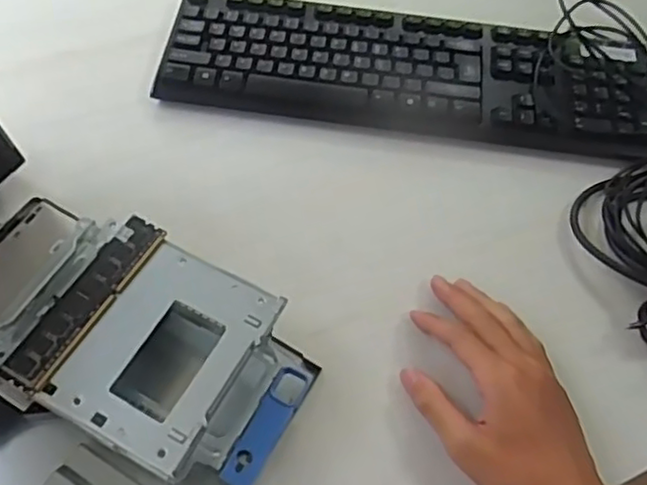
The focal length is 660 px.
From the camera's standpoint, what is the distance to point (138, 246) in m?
0.45

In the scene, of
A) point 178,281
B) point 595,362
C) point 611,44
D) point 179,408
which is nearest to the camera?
point 179,408

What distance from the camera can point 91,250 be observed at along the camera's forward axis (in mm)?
452

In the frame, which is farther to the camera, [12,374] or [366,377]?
[366,377]

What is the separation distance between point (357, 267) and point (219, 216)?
12.7 cm

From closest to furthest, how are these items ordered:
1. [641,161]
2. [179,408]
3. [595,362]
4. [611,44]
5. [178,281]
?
[179,408] < [178,281] < [595,362] < [641,161] < [611,44]

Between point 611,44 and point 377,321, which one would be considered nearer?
point 377,321

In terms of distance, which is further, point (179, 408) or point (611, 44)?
point (611, 44)

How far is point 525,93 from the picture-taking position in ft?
1.93

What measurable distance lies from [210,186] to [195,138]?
0.151 ft

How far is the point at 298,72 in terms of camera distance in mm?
586

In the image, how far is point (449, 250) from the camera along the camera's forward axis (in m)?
0.53

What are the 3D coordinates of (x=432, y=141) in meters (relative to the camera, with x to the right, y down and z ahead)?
(0.093, -0.086, 0.563)

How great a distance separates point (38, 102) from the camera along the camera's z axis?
0.58 meters

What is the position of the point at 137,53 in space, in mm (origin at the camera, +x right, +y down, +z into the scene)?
(-173, -176, 606)

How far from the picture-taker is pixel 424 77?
1.924 ft

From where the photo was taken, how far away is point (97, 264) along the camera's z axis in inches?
17.59

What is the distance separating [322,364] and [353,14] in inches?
13.27

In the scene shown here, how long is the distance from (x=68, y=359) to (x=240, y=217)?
0.642ft

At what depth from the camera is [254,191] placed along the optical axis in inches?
22.04

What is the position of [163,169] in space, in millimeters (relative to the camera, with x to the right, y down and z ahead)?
(-138, -63, 567)

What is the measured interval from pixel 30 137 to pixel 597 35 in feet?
1.76

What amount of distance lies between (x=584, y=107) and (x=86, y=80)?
446 mm
